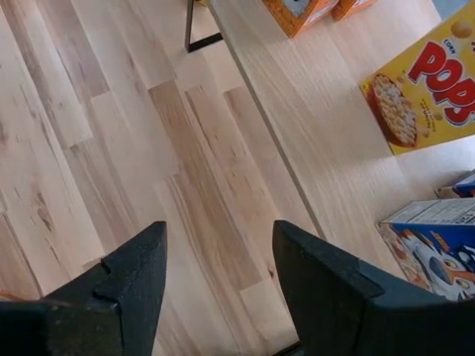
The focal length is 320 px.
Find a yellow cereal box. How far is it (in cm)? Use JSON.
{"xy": [435, 92], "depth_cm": 21.9}
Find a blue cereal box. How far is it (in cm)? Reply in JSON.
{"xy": [441, 233], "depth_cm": 20.8}
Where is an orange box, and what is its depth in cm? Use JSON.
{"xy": [297, 14], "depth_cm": 26.1}
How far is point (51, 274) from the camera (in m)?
0.393
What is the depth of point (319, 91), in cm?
28.6
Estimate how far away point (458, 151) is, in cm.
28.6
